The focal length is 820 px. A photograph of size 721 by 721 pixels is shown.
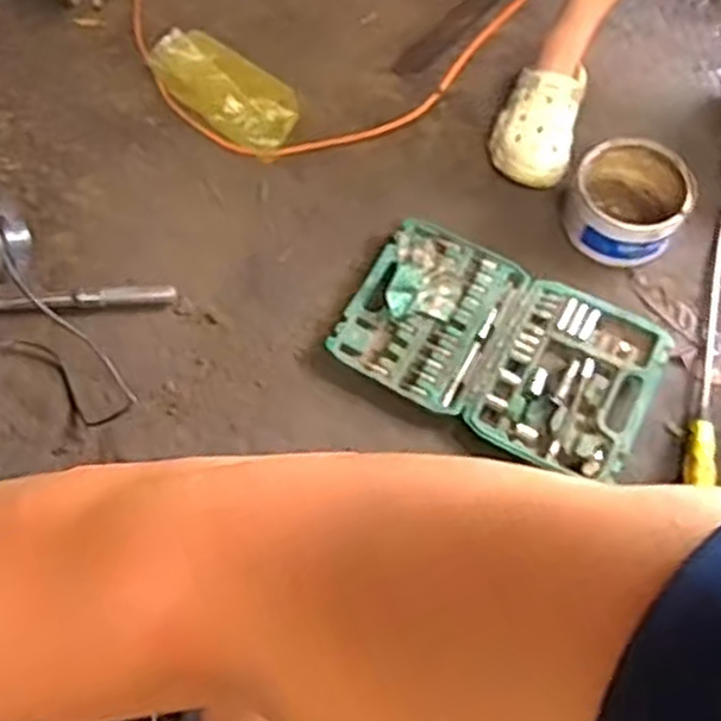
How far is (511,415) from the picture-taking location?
1060mm

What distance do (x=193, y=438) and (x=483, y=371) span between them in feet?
1.259

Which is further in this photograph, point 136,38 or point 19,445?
point 136,38

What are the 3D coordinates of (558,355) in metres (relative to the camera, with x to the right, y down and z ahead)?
(0.253, -0.008, 1.095)

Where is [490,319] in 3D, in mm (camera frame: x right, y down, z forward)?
(170, -56, 1111)

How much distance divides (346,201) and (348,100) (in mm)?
181

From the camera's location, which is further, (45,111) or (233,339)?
(45,111)

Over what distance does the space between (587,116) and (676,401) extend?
0.520 meters

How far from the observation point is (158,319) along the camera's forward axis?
109.1cm

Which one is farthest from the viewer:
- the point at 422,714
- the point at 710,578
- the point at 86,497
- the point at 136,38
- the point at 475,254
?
the point at 136,38

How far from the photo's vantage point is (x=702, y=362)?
3.721ft

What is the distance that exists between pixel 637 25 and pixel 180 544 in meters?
1.349

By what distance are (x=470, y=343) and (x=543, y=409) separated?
0.125m

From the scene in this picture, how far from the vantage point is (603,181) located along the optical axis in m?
1.251

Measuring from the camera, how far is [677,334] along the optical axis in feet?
3.797

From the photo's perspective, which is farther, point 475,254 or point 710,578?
point 475,254

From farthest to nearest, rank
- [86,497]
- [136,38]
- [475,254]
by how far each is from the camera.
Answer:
[136,38], [475,254], [86,497]

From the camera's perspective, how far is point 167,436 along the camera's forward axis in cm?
104.0

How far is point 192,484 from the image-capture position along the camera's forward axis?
9.70 inches

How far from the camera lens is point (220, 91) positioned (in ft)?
4.029

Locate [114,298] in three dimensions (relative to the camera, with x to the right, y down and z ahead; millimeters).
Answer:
(-330, -84, 1075)

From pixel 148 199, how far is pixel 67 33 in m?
0.357

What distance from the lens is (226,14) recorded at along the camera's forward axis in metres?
1.353
